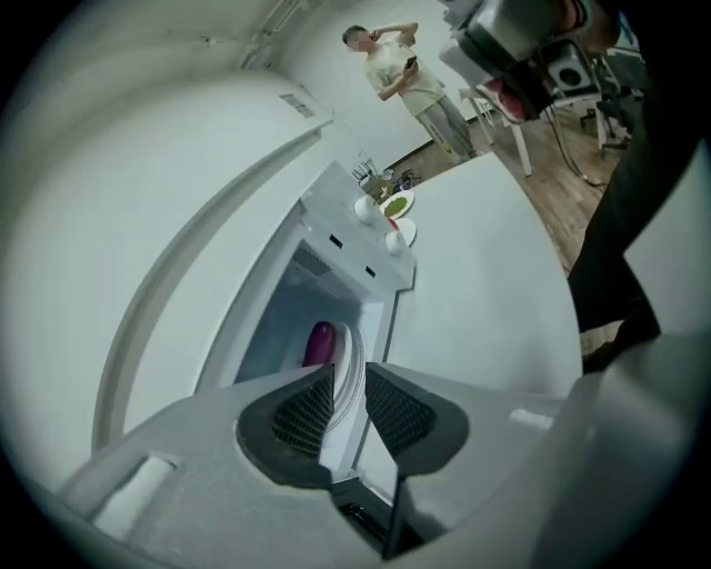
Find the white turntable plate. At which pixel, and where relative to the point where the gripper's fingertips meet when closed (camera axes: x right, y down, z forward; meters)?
(350, 361), offset (-0.013, 0.084, 0.154)

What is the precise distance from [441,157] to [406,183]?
0.865m

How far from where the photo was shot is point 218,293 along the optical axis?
940mm

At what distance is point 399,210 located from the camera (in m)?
0.496

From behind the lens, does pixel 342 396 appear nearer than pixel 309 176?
Yes

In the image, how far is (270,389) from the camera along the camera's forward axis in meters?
0.068

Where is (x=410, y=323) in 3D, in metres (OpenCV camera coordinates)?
(0.102, 0.080, 0.287)

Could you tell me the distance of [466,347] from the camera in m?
0.204

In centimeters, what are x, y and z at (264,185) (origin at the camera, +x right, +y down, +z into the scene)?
(-83.2, -88.9, 134.8)

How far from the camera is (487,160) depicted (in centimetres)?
33.6

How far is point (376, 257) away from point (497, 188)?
33.6 cm

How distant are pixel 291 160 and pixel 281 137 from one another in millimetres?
293

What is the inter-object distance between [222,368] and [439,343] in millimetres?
274

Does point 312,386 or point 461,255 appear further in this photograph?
point 461,255

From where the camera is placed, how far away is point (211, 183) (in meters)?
0.888

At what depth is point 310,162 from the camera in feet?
6.061

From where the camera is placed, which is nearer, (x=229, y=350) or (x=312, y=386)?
(x=312, y=386)

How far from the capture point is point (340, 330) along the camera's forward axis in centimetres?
29.5

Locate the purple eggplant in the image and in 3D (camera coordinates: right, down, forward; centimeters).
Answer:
[320,343], at (-5.8, 11.2, 27.8)
